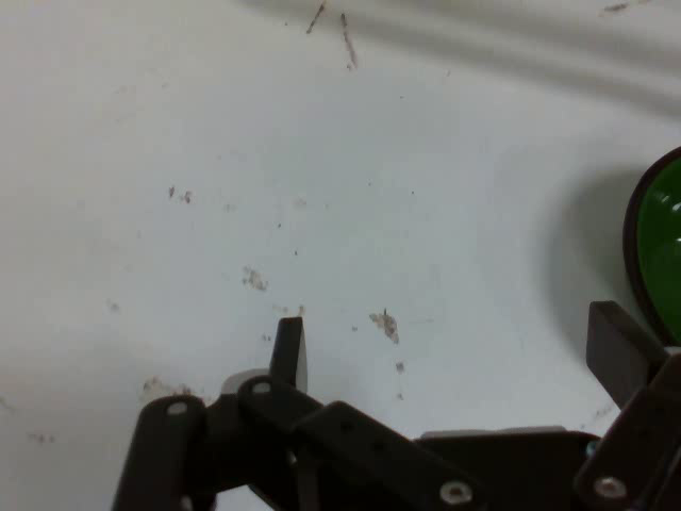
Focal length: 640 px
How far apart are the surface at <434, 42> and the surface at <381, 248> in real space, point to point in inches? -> 6.1 inches
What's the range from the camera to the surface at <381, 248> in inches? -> 14.3 inches
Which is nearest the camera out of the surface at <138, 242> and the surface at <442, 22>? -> The surface at <138, 242>
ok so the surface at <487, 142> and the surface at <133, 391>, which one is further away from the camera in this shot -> The surface at <487, 142>
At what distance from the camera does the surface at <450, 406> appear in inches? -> 13.2 inches
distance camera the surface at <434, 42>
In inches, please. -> 16.7 inches
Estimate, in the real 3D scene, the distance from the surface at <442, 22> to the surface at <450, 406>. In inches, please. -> 9.9 inches
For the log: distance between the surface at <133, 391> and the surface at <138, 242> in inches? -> 3.1 inches
